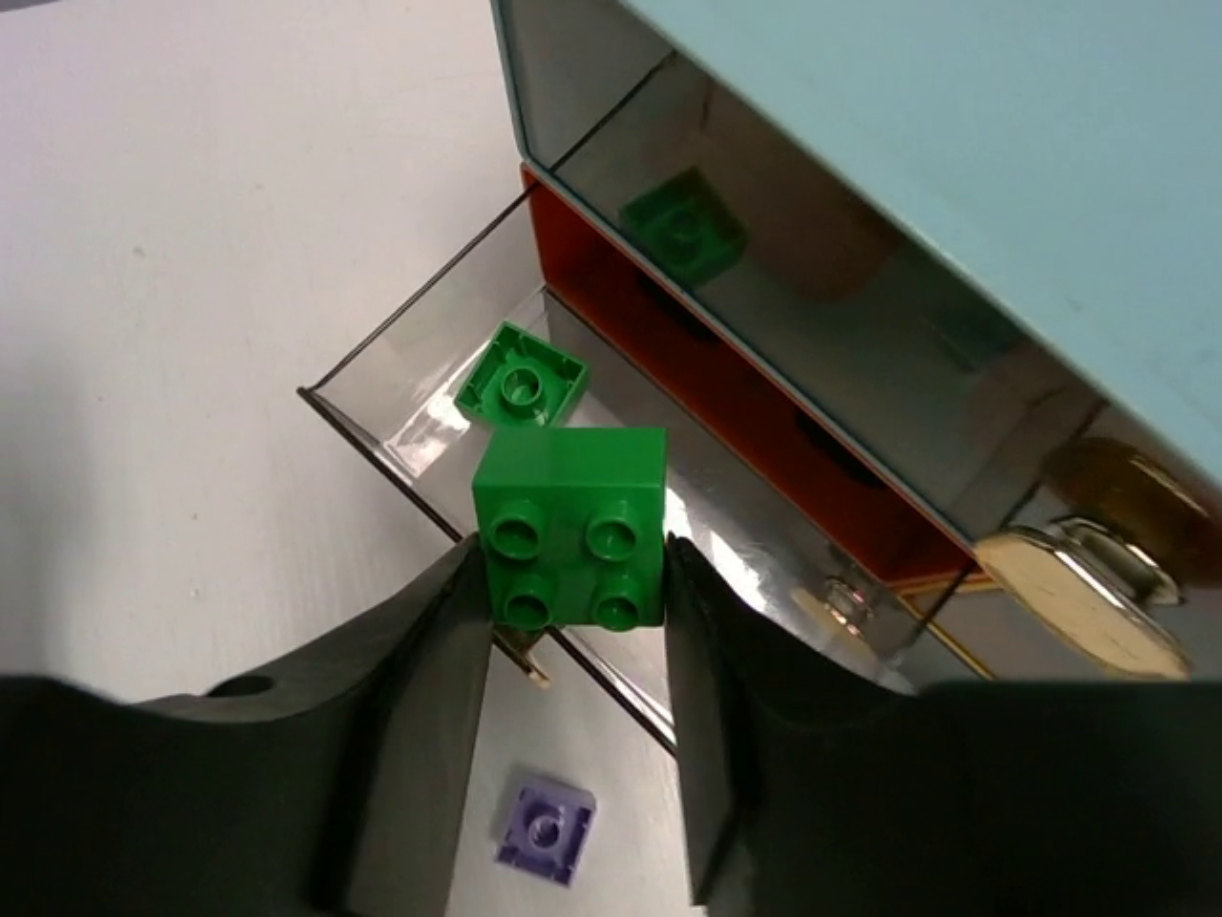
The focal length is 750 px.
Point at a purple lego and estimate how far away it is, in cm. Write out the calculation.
Position in the image: (554, 812)
Endpoints: (532, 872), (562, 786)
Size in the image = √((562 - 532)² + (872 - 786)²) = 91 px
Real size ≈ 3.4 cm
Depth = focal length · real size / size in the image = 750 · 3.4 / 91 = 28.0 cm
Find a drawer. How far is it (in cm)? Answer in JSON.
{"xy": [388, 396], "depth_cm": 23.0}
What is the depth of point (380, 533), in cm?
33.4
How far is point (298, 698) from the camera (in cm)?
7.0
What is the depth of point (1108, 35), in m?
0.121
